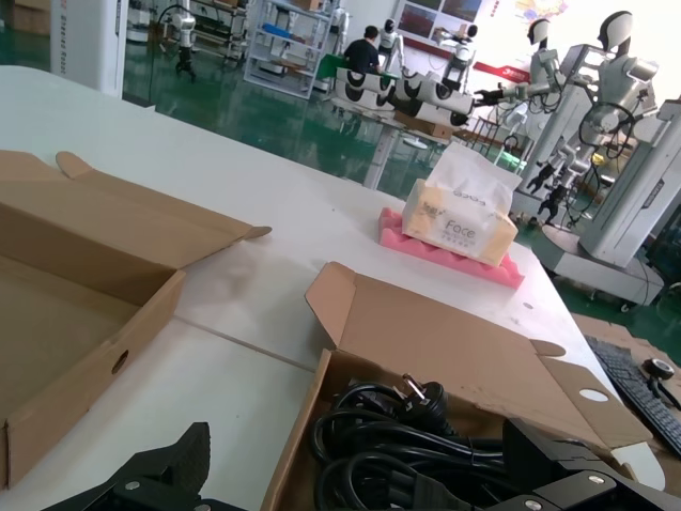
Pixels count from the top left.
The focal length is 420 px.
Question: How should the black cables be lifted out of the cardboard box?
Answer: Grip the bundle firmly and lift it slowly, so that loose loops don't snag on the box.

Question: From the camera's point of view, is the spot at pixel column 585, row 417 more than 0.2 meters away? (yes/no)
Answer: Yes.

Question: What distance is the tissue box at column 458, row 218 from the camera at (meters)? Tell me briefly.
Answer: Somewhere near 0.623 meters.

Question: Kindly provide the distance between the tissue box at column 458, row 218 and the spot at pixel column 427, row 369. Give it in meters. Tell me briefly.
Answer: Somewhere around 0.324 meters.

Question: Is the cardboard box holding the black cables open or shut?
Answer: It is open.

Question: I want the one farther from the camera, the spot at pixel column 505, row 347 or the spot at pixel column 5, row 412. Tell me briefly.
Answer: The spot at pixel column 505, row 347, I'd say.

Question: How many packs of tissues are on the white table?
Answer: There is one pack of tissues on the table.

